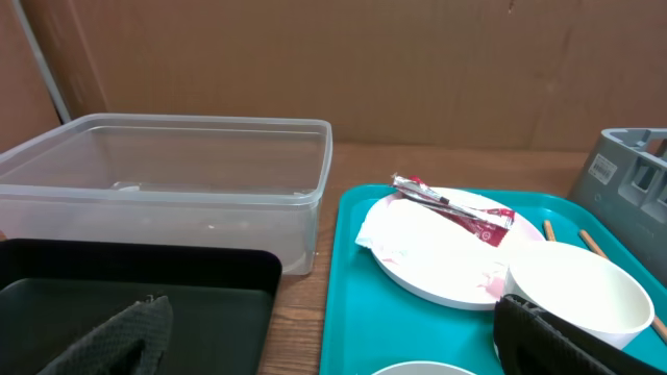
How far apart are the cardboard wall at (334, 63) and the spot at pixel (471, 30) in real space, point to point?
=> approx. 21.7 cm
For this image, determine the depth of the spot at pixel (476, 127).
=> approx. 59.6 cm
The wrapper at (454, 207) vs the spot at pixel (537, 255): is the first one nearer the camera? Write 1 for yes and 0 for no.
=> 0
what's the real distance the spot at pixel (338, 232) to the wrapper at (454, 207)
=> approx. 13.5 cm
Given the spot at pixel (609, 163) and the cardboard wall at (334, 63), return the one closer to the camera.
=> the spot at pixel (609, 163)
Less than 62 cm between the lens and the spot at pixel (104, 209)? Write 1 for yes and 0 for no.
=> 1
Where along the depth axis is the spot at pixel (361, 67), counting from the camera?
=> approx. 55.6 cm
